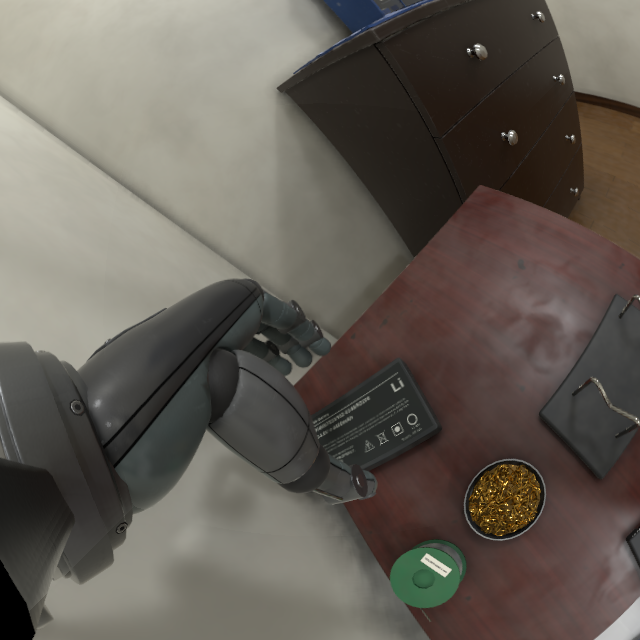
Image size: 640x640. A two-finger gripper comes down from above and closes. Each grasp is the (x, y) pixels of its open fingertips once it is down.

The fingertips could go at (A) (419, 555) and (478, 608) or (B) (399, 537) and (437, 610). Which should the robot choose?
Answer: B

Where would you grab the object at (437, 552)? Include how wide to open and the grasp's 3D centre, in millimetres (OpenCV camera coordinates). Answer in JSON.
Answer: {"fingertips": [[397, 544], [467, 593]], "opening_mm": 76, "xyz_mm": [87, 195, 139]}

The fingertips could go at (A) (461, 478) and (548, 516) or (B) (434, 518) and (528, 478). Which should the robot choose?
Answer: A

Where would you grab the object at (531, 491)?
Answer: [[454, 494], [557, 496]]

